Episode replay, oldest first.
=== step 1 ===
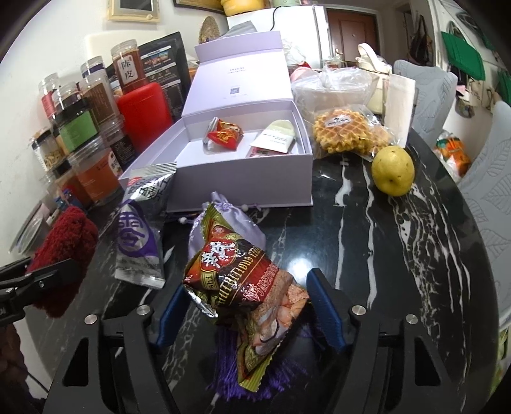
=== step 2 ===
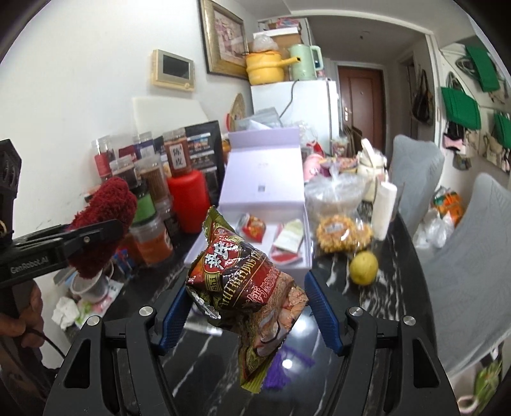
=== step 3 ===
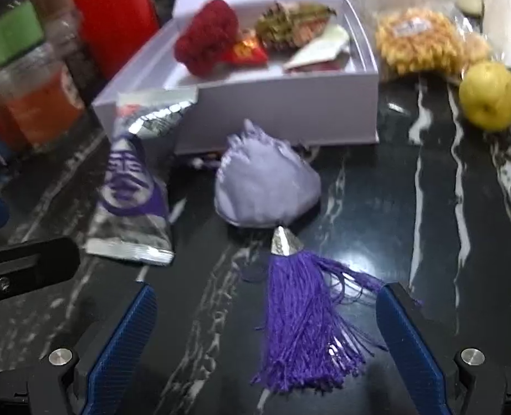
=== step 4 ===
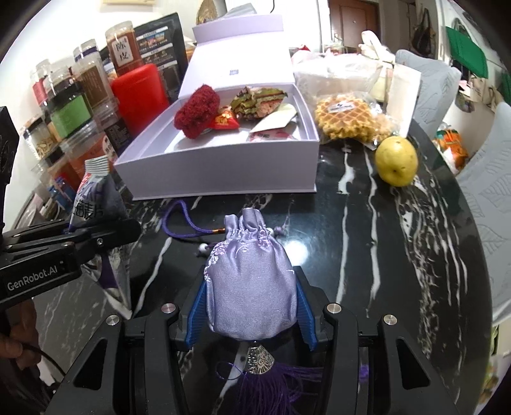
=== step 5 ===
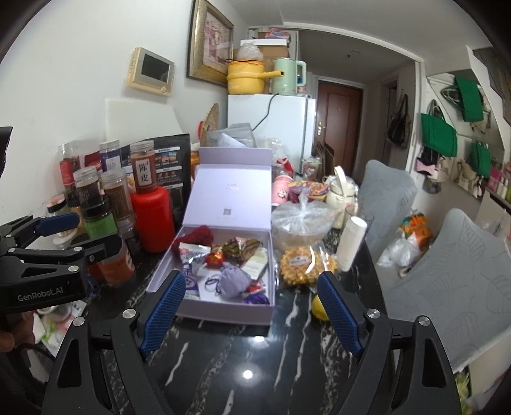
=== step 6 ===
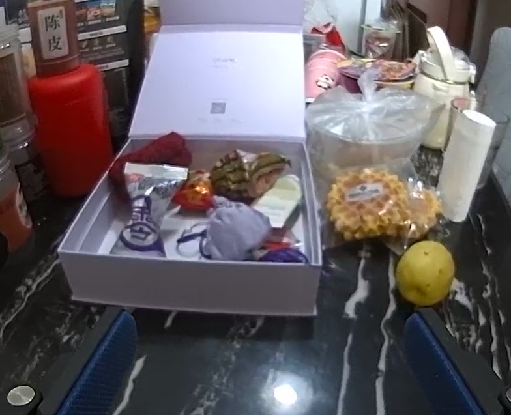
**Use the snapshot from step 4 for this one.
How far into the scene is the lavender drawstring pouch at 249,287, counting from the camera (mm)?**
It's 90 mm away.

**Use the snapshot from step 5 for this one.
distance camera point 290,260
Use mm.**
It's roughly 404 mm from the lens.

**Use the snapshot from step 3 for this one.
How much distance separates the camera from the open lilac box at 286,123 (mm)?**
239 mm, roughly.

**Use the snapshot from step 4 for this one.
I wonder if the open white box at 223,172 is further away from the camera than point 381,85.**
nope

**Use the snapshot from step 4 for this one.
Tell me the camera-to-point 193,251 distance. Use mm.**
Estimated at 165 mm.

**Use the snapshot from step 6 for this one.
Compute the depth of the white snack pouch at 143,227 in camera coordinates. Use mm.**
The camera is 358 mm from the white snack pouch at 143,227.

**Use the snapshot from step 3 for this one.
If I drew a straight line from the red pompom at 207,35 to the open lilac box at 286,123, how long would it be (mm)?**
Roughly 142 mm in a straight line.

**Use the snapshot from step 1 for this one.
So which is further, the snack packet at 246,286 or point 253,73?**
Point 253,73 is the farther one.

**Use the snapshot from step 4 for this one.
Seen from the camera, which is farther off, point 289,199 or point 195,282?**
It would be point 289,199.

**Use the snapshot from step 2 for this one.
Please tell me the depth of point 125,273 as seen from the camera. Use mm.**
Somewhere near 374 mm.

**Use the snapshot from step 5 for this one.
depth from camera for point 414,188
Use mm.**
Looks like 473 mm.

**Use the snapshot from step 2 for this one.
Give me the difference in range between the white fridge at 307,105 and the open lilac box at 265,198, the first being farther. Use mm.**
I'd say 455 mm.

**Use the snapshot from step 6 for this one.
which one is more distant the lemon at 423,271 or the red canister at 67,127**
The farther one is the red canister.

